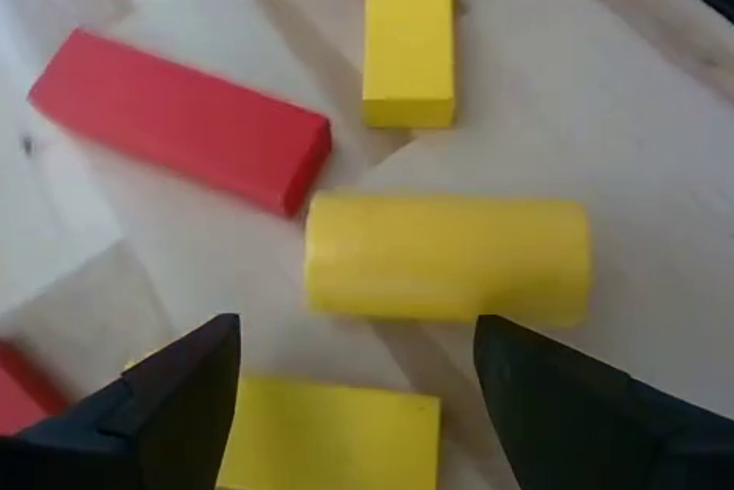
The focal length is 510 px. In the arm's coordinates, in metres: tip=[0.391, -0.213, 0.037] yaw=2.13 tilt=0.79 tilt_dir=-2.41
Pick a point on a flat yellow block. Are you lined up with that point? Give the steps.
Flat yellow block: pixel (329, 437)
Where the gripper would land if it went straight down: (369, 361)
Error right in the picture ≈ -0.008 m
Error up in the picture ≈ -0.019 m
Picture right, in the arm's axes = (cos(yaw), sin(yaw)) = (cos(2.13), sin(2.13)) = (-0.531, 0.848)
Picture up, in the arm's axes = (-sin(yaw), cos(yaw)) = (-0.848, -0.531)
Move = error right × picture right + error up × picture up = -0.008 × (-0.531, 0.848) + (-0.019) × (-0.848, -0.531) = (0.020, 0.003) m
Goal = tip + move = (0.391, -0.213) + (0.020, 0.003) = (0.411, -0.210) m
Length of the move = √(0.020² + 0.003²) = 0.02022 m
Lined up (within 0.02 m)? 0.02022 ≥ 0.02, so no
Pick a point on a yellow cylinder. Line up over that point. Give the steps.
Yellow cylinder: pixel (449, 257)
Where the gripper would land if it went straight down: (369, 361)
Error right in the picture ≈ 0.020 m
Error up in the picture ≈ 0.016 m
Picture right, in the arm's axes = (cos(yaw), sin(yaw)) = (cos(2.13), sin(2.13)) = (-0.531, 0.848)
Picture up, in the arm's axes = (-sin(yaw), cos(yaw)) = (-0.848, -0.531)
Move = error right × picture right + error up × picture up = 0.020 × (-0.531, 0.848) + 0.016 × (-0.848, -0.531) = (-0.024, 0.008) m
Goal = tip + move = (0.391, -0.213) + (-0.024, 0.008) = (0.367, -0.205) m
Length of the move = √((-0.024)² + 0.008²) = 0.025 m
Lined up before moving (within 0.02 m)? 0.025 ≥ 0.02, so no
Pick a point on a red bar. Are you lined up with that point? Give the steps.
Red bar: pixel (180, 116)
Where the gripper would land if it went straight down: (369, 361)
Error right in the picture ≈ -0.048 m
Error up in the picture ≈ 0.067 m
Picture right, in the arm's axes = (cos(yaw), sin(yaw)) = (cos(2.13), sin(2.13)) = (-0.531, 0.848)
Picture up, in the arm's axes = (-sin(yaw), cos(yaw)) = (-0.848, -0.531)
Move = error right × picture right + error up × picture up = -0.048 × (-0.531, 0.848) + 0.067 × (-0.848, -0.531) = (-0.031, -0.076) m
Goal = tip + move = (0.391, -0.213) + (-0.031, -0.076) = (0.360, -0.289) m
Length of the move = √((-0.031)² + (-0.076)²) = 0.082 m
Lined up (within 0.02 m)? 0.082 ≥ 0.02, so no
